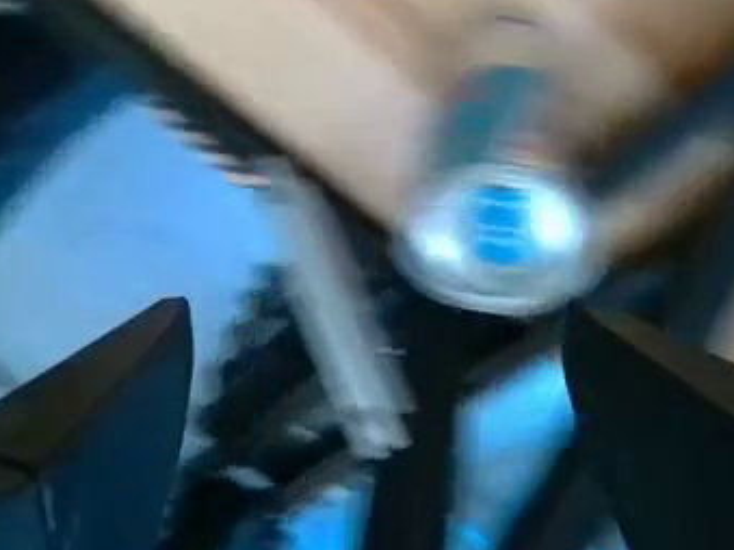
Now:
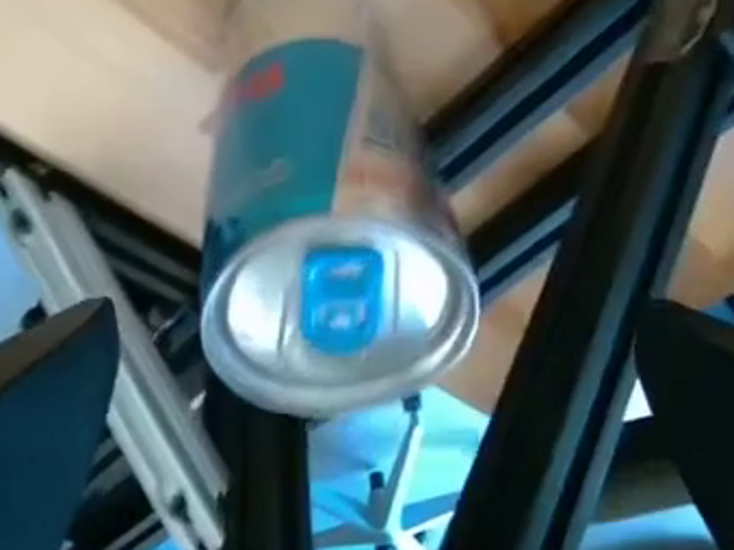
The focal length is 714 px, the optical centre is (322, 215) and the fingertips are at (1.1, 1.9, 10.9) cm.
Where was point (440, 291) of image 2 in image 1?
[566, 233]
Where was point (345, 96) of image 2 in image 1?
[522, 98]
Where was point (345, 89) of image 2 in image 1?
[523, 94]
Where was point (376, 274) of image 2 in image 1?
[526, 213]
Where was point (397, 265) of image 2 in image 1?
[540, 208]
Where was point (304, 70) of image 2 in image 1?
[495, 82]
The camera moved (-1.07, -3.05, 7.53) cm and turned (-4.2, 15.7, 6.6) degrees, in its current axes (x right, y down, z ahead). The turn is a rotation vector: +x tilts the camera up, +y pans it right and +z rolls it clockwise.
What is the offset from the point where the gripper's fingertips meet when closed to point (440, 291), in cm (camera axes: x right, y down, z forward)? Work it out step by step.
Match in image 1: (566, 233)
Lens distortion: small
Corrected for the turn = (566, 233) rotated by (4.2, -15.7, -6.6) degrees = (360, 165)
Shift in y = 165 − 291 = -126 px
Pixels from centre = 165 − 215 = -50 px
Depth = (focal length × move down − pixels from centre × move ahead) / shift = (714 × (-3.05) − (-50) × 7.53) / (-126) = (-2177.7 − (-376.5)) / (-126) = -1801.2 / (-126) = 14.3 cm
Right of the camera = (x − centre x) × depth / focal length = (440 − 322) × 14.3 / 714 = 2.4 cm
Down from the camera = (y − centre y) × depth / focal length = (291 − 215) × 14.3 / 714 = 1.5 cm
From the fingertips = (right, down, depth) − fingertips = (2.4, 1.5, 14.3) − (1.1, 1.9, 10.9) = (1.3, -0.4, 3.4) cm
Between the fingers? no
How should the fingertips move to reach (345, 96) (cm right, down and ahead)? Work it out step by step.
Match in image 1: (522, 98)
Lens distortion: small
Corrected for the turn = (522, 98) rotated by (4.2, -15.7, -6.6) degrees = (306, 38)
Shift in y = 38 − 96 = -58 px
Pixels from centre = 38 − 215 = -177 px
Depth = (focal length × move down − pixels from centre × move ahead) / shift = (714 × (-3.05) − (-177) × 7.53) / (-58) = (-2177.7 − (-1332.81)) / (-58) = -844.89 / (-58) = 14.6 cm
Right of the camera = (x − centre x) × depth / focal length = (345 − 322) × 14.6 / 714 = 0.5 cm
Down from the camera = (y − centre y) × depth / focal length = (96 − 215) × 14.6 / 714 = -2.4 cm
From the fingertips = (right, down, depth) − fingertips = (0.5, -2.4, 14.6) − (1.1, 1.9, 10.9) = (-0.6, -4.3, 3.7) cm
Between the fingers? no
